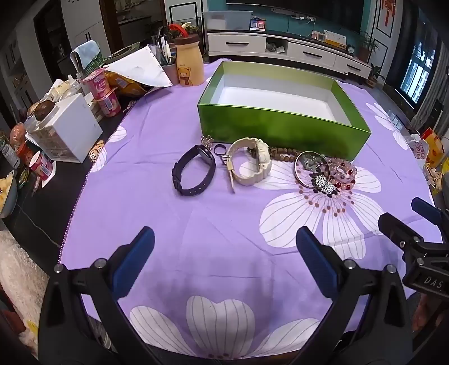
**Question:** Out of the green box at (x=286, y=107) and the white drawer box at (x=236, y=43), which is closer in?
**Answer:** Looking at the green box at (x=286, y=107) and the white drawer box at (x=236, y=43), what sits nearer the lens is the green box.

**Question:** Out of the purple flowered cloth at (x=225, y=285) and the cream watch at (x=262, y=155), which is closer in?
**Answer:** Looking at the purple flowered cloth at (x=225, y=285) and the cream watch at (x=262, y=155), what sits nearer the lens is the purple flowered cloth.

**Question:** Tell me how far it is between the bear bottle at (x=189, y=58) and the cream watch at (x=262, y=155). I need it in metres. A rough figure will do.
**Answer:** Between the bear bottle at (x=189, y=58) and the cream watch at (x=262, y=155), the distance is 0.32 metres.

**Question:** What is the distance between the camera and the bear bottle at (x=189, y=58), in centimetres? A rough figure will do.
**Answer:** In camera coordinates, the bear bottle at (x=189, y=58) has a depth of 34 centimetres.

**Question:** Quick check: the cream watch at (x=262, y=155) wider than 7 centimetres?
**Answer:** no

